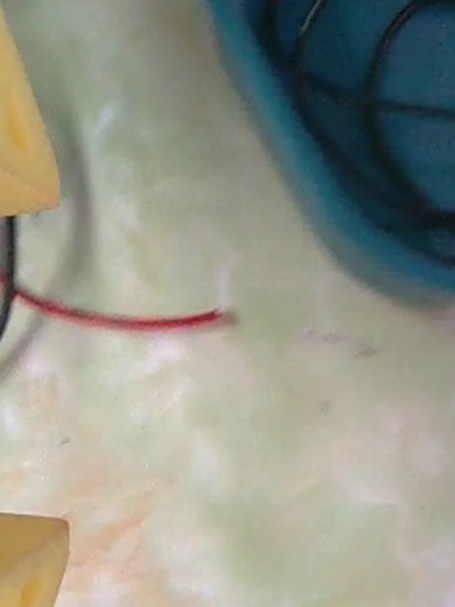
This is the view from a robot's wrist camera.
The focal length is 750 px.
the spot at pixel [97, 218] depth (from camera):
253mm
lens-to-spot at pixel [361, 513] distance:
233mm
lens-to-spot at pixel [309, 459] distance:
236mm
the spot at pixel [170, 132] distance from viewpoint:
260mm
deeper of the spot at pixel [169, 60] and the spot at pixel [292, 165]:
The spot at pixel [169, 60]
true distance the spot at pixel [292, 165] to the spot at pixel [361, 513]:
113mm
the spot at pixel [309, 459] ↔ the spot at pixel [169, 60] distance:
143mm
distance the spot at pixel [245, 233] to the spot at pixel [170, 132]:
43mm
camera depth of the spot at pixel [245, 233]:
253mm
